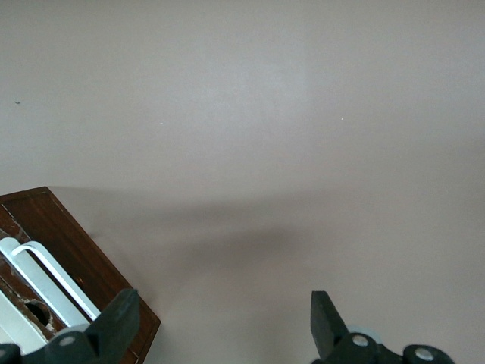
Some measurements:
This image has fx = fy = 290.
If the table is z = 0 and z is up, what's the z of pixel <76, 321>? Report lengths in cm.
~18.7 cm
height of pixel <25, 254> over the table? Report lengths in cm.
~17.3 cm
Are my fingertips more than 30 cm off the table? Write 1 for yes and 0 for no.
1
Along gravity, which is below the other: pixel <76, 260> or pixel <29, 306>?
pixel <76, 260>
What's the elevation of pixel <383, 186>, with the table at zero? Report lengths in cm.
~0.0 cm
